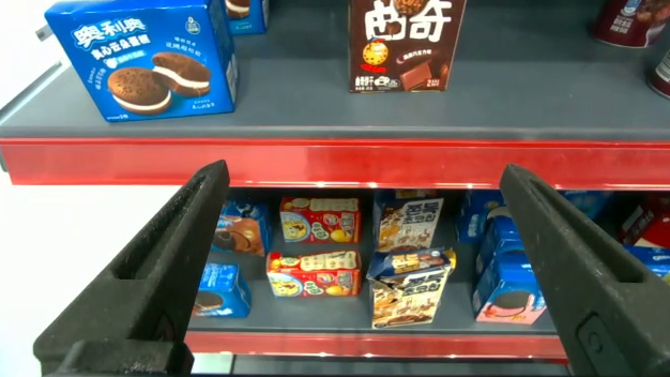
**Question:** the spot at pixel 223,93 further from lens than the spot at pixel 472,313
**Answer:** no

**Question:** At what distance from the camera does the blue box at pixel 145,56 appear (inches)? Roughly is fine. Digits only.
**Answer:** 11

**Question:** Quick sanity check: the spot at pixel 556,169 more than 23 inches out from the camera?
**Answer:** no

